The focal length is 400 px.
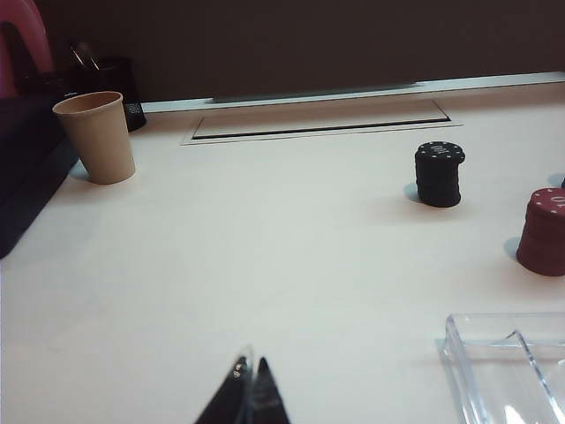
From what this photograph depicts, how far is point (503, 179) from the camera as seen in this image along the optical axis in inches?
16.72

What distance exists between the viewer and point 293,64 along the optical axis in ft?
2.136

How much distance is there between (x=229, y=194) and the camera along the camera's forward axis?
446 millimetres

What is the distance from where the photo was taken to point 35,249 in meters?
0.385

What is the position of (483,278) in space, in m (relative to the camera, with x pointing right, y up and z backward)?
(0.146, -0.050, -0.305)

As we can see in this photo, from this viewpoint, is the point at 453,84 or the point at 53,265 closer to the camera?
the point at 53,265

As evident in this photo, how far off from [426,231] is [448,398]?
162 millimetres

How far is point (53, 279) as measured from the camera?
0.345 meters

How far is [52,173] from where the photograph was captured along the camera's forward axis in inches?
18.69

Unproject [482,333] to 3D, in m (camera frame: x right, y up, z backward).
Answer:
(0.126, -0.079, -0.263)

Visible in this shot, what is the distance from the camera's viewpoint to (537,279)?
29.9 centimetres

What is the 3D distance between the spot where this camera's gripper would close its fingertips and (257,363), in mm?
174

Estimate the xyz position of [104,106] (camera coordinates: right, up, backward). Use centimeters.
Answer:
(-20.5, 11.8, -44.6)

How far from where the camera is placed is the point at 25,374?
26.4 centimetres

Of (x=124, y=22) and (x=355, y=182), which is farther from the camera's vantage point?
(x=124, y=22)

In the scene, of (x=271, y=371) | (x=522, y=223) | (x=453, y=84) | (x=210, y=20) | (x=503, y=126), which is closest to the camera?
(x=271, y=371)

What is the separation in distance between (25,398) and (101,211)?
0.225 meters

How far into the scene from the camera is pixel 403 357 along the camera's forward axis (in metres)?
0.253

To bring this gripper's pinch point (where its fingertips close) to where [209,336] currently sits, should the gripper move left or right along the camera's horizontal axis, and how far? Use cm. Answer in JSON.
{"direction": "left", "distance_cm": 4.7}

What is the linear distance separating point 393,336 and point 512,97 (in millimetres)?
525

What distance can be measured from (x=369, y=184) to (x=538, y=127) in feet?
0.863

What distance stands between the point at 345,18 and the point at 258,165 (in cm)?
28.7

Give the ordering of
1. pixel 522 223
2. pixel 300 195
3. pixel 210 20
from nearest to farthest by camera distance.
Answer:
pixel 522 223
pixel 300 195
pixel 210 20

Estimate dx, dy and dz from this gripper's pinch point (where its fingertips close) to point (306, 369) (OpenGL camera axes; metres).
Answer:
(0.020, -0.060, -0.156)

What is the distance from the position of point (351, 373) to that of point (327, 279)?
85 millimetres

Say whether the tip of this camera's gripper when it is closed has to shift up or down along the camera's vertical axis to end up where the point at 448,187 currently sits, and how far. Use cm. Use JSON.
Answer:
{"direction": "up", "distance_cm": 6.2}

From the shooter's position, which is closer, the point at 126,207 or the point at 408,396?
the point at 408,396
